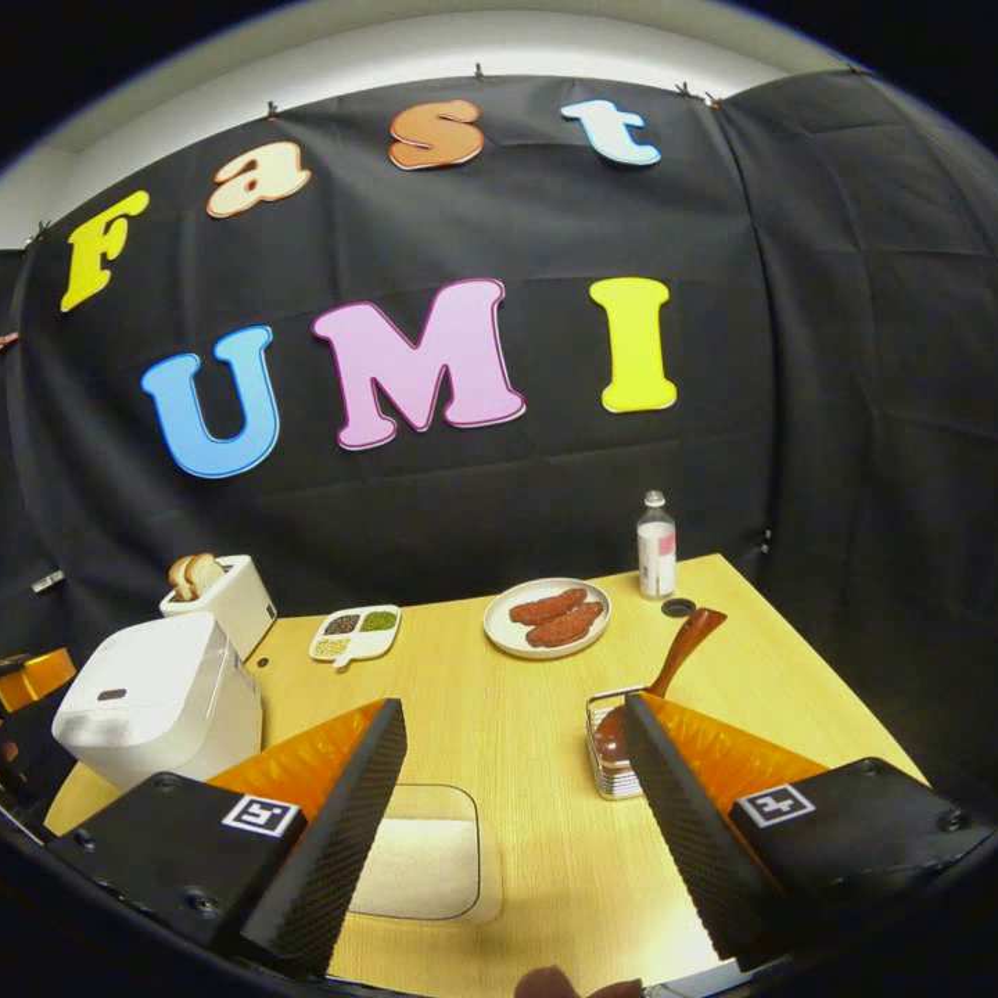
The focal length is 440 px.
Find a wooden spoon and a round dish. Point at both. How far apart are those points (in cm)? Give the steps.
Wooden spoon: pixel (706, 618), depth ≈ 33.8 cm
Round dish: pixel (509, 632), depth ≈ 65.4 cm
Difference across the image ≈ 19.9 cm
Depth difference = 65.4 - 33.8 = 31.6 cm
Distance = sqrt(difference across the image^2 + depth difference^2) = sqrt(19.9^2 + 31.6^2) = 37.3 cm
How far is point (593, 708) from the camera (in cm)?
38.0
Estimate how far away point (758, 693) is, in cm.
42.4
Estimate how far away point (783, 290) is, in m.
0.730
